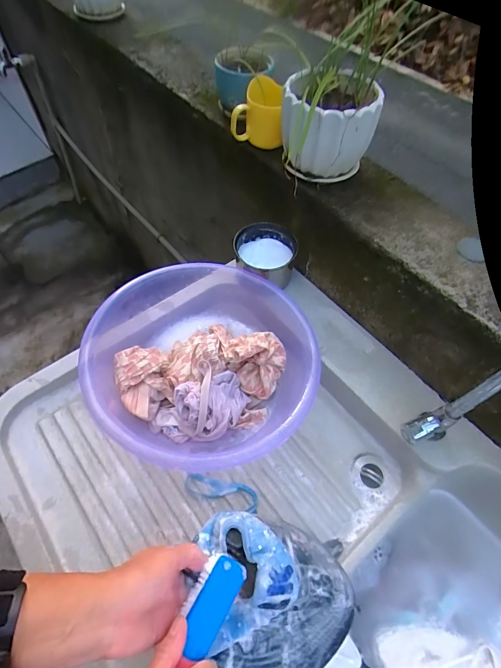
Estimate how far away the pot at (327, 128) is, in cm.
51.3
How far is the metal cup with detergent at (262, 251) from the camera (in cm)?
63.1
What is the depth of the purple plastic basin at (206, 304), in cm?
53.6
